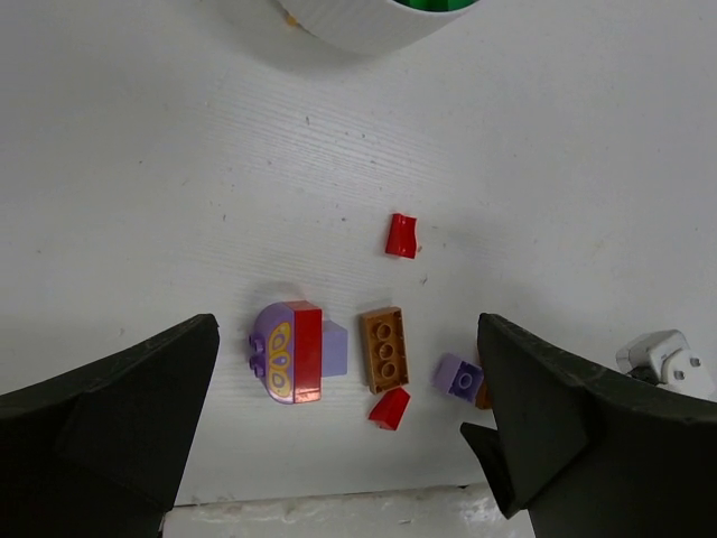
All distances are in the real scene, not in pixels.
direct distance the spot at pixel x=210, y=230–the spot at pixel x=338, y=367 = 4.9 inches
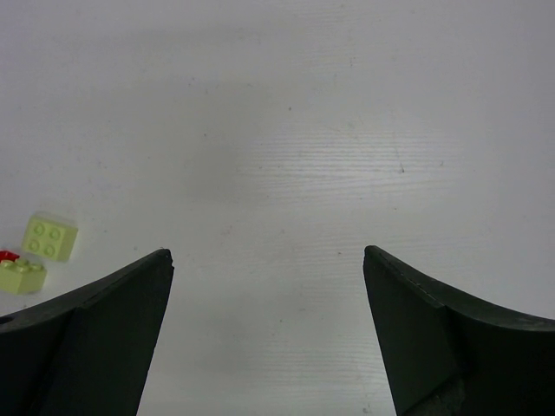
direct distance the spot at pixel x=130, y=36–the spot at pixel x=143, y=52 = 0.9 inches
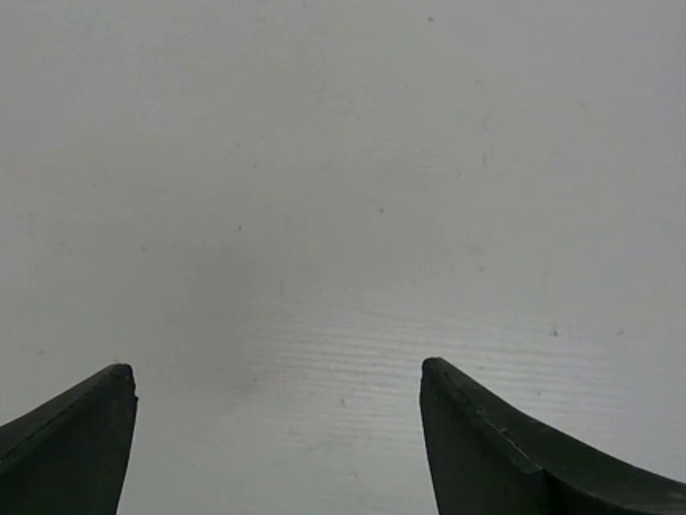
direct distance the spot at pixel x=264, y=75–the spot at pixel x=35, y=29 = 6.7 inches
